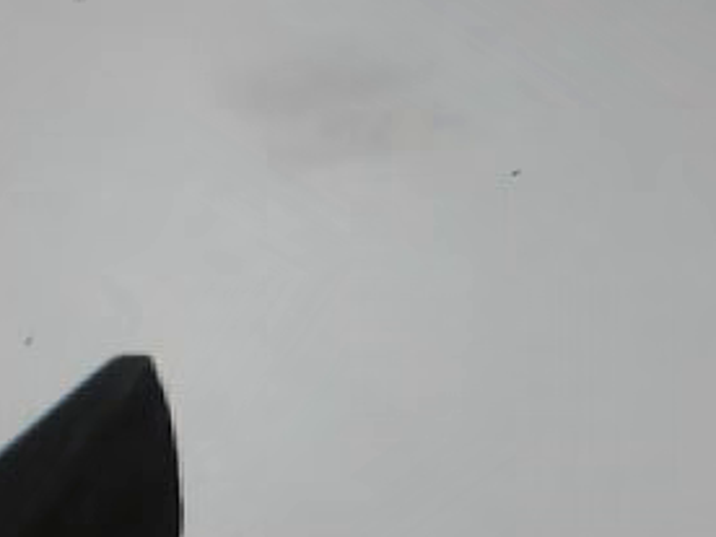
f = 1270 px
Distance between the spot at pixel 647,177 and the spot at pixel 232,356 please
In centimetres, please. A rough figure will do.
11 cm
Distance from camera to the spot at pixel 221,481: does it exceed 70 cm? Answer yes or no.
No
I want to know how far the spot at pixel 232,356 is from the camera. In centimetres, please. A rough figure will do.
33 cm
